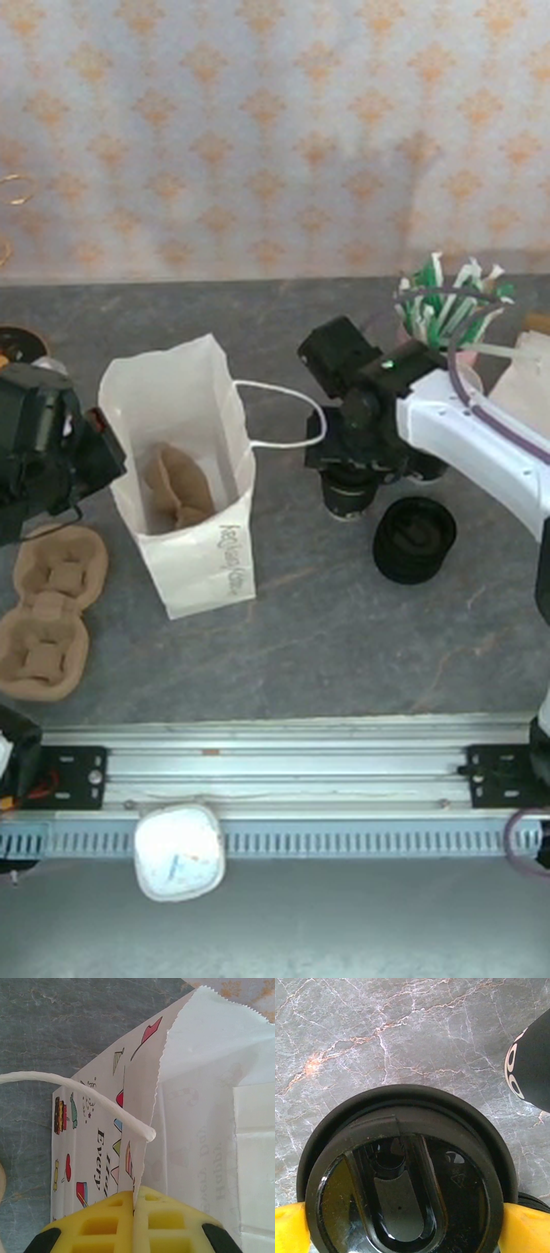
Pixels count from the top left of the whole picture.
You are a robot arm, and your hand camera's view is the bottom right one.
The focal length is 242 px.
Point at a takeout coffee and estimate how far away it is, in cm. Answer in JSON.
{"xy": [401, 1188], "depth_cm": 8.2}
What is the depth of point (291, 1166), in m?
0.216
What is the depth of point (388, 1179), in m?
0.083
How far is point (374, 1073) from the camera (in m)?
0.199
